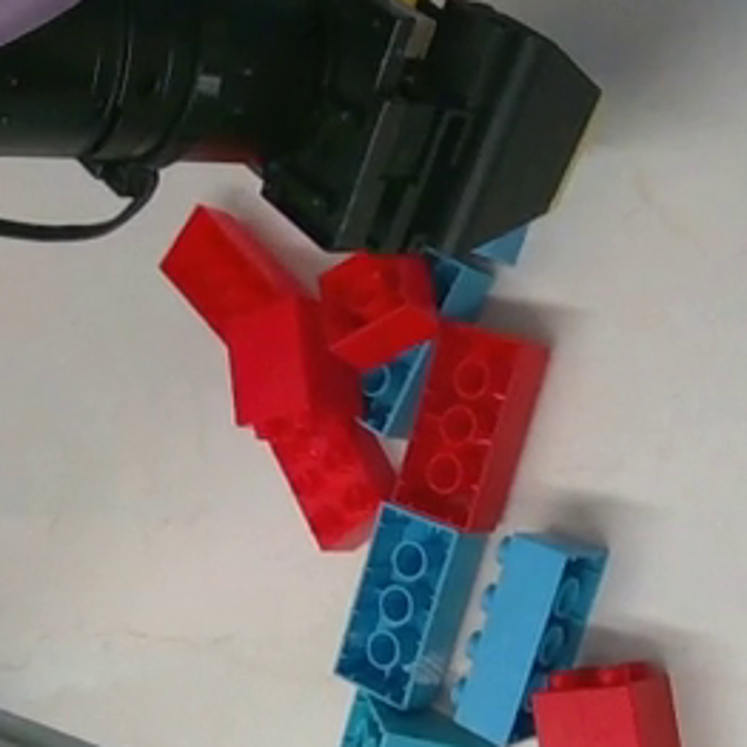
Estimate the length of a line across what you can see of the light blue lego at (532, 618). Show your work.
Real span ≈ 6.4 cm
Edge pixels: (492, 739), (558, 542)
Span in the image = sqrt((558 - 492)^2 + (739 - 542)^2) = 208 px
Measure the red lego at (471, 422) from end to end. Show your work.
Real span ≈ 6.2 cm
Edge pixels: (443, 519), (497, 335)
Span in the image = sqrt((497 - 443)^2 + (519 - 335)^2) = 192 px
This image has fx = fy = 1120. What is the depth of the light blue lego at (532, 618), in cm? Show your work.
Distance from the camera = focal length * real span / span in the image = 1120 * 6.4 / 208 = 34.5 cm
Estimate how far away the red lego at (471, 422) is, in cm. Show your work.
Distance from the camera = focal length * real span / span in the image = 1120 * 6.2 / 192 = 36.2 cm
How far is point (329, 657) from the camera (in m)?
0.420
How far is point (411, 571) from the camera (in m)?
0.381
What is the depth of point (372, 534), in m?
0.385
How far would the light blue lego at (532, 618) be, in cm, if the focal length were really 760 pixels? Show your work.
Distance from the camera = focal length * real span / span in the image = 760 * 6.4 / 208 = 23.4 cm
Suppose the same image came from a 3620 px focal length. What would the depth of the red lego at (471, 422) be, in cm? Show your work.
Distance from the camera = focal length * real span / span in the image = 3620 * 6.2 / 192 = 116.9 cm
